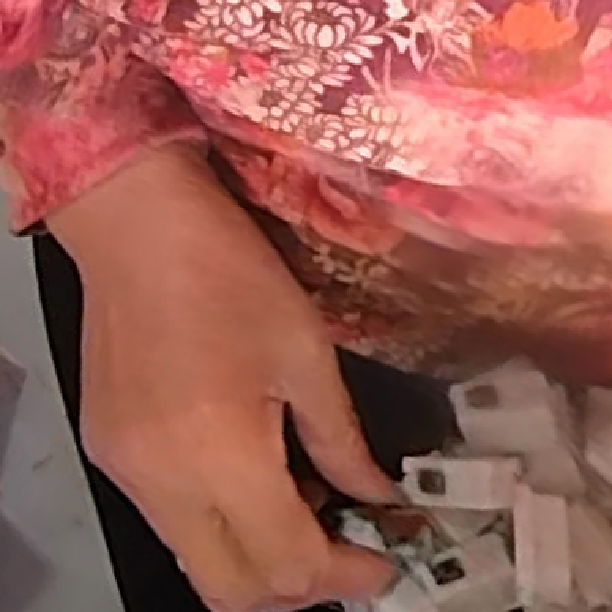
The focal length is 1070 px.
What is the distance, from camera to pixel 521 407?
0.322 m

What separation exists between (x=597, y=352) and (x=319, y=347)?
0.097 metres

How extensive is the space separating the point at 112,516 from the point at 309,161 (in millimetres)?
225

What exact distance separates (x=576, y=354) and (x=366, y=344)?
6.4 cm

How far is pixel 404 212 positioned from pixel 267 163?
4.8 cm

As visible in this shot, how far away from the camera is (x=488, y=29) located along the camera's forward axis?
0.215m

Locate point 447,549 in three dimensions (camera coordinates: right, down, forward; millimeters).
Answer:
(38, 68, 326)

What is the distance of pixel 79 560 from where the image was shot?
0.925 metres

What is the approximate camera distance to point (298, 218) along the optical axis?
0.313 m

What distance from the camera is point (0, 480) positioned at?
3.031 feet

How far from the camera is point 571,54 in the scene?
216 millimetres

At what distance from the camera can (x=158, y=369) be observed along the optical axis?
28.9 centimetres

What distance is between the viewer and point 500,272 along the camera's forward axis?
0.974ft

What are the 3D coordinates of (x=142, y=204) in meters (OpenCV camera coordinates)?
(-0.046, -0.029, 0.301)

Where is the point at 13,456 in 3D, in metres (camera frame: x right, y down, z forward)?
(-0.254, 0.131, 0.927)

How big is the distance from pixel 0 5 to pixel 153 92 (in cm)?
5.4

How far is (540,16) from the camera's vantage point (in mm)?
211
